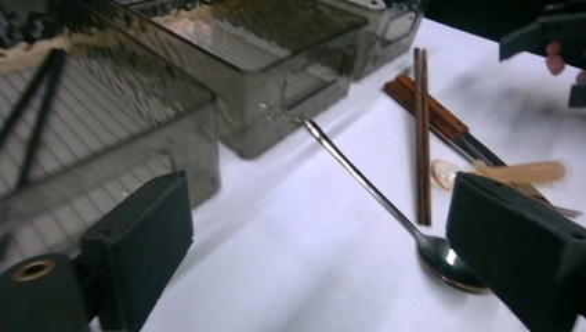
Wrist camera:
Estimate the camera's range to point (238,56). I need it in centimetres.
Roughly 35.1 cm from the viewpoint.
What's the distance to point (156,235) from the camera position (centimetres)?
Point (156,235) sits about 7.2 cm away.
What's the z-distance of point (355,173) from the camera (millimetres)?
242 mm from the camera.
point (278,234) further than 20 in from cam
no
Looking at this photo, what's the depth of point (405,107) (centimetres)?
About 31.2 cm.
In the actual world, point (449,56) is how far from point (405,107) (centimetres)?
It's about 17.5 cm.
